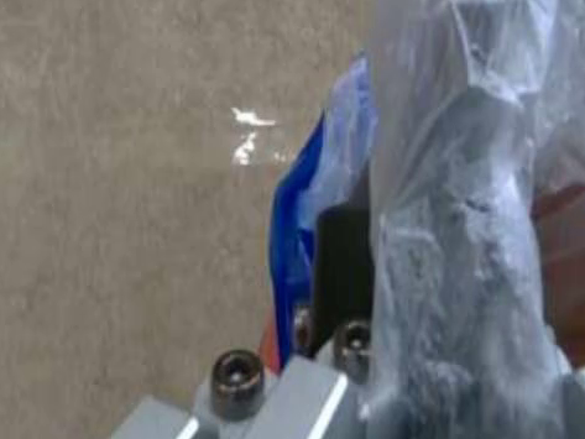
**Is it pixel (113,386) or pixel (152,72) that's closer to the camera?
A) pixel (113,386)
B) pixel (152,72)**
A

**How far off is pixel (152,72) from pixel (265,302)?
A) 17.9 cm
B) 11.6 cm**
A

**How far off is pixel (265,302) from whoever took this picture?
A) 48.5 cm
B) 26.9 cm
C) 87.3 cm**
A

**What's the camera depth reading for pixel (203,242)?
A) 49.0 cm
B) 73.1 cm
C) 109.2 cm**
A

